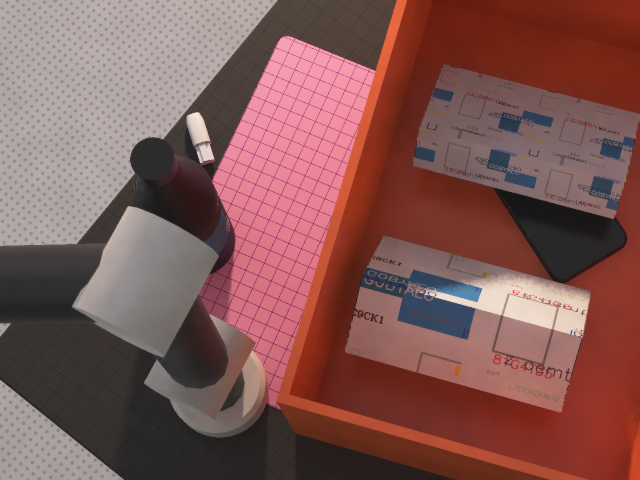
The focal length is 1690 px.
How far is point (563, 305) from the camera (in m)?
1.258
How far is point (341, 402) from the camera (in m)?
1.321
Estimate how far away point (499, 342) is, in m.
1.229
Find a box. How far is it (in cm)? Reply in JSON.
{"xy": [469, 323], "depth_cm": 122.8}
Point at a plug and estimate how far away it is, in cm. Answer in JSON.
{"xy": [200, 138], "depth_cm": 136.8}
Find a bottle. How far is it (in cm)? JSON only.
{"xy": [181, 195], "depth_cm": 118.8}
